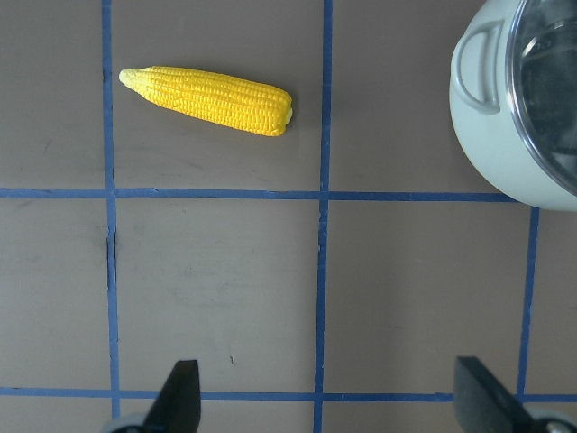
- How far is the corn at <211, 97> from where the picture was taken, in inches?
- 16.3in or so.
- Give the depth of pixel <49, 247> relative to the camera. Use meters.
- 0.473m or so.
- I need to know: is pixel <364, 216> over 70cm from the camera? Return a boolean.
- false
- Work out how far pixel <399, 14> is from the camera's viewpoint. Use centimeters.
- About 44.9cm.
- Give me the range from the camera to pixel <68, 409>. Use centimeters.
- The camera is 49.4cm from pixel <68, 409>.
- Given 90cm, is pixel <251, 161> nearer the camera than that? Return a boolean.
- true
